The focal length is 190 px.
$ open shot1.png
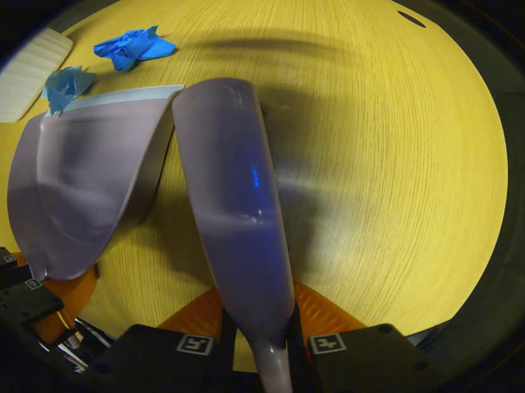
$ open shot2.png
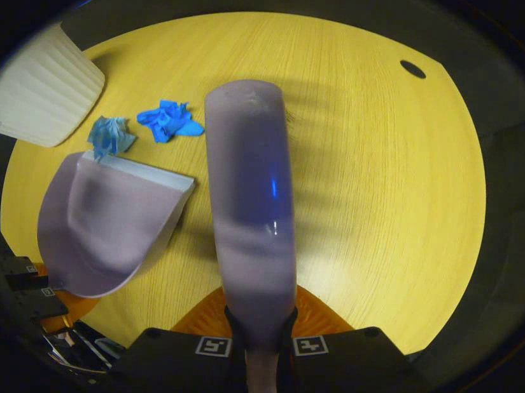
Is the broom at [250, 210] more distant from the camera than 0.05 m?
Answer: Yes
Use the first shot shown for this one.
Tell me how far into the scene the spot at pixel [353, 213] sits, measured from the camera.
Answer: 0.153 m
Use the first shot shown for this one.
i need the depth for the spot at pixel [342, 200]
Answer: 0.152 m
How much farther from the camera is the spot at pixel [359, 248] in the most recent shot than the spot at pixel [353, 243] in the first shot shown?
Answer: 0.041 m
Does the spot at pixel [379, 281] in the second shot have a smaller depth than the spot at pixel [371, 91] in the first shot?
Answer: No
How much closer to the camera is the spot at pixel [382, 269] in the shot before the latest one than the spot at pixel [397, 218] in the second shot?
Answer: 0.037 m
